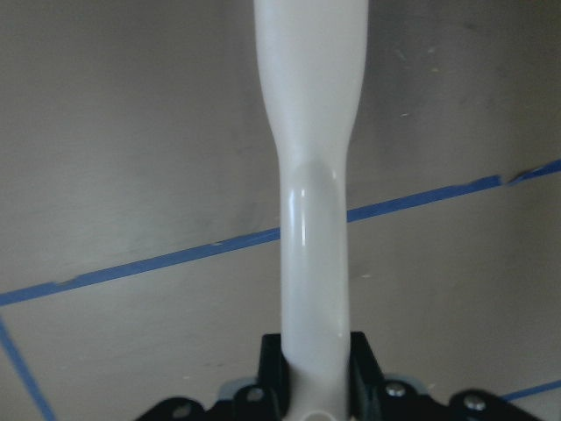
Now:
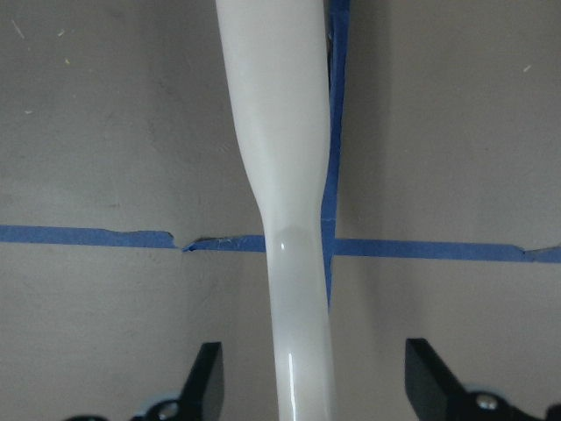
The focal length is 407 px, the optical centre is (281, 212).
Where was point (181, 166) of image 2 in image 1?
[508, 125]
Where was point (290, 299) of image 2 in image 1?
out of view
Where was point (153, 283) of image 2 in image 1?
[486, 214]
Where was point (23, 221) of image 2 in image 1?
[395, 195]
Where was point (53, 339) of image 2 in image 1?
[413, 274]
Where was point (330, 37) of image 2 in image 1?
out of view
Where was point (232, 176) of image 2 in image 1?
[544, 123]
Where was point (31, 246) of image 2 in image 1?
[400, 212]
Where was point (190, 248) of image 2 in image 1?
[512, 182]
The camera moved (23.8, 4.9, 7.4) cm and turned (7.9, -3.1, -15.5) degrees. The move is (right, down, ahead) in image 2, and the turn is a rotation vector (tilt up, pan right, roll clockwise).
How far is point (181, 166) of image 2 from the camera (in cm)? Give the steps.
In image 1: (508, 125)
Lens distortion: small
Corrected for the turn = (508, 125) rotated by (-7.9, 3.1, 15.5) degrees = (543, 248)
Disparity in x = 543 - 181 = 362 px
Pixels from centre = 543 - 281 = 262 px
Depth = (focal length * move right - pixels from centre * move ahead) / disparity = (407 * 23.8 - 262 * 7.4) / 362 = (9686.6 - 1938.8) / 362 = 7747.8 / 362 = 21.4 cm
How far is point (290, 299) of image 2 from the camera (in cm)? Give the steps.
In image 1: out of view, so can't triangulate
Depth: about 16.0 cm
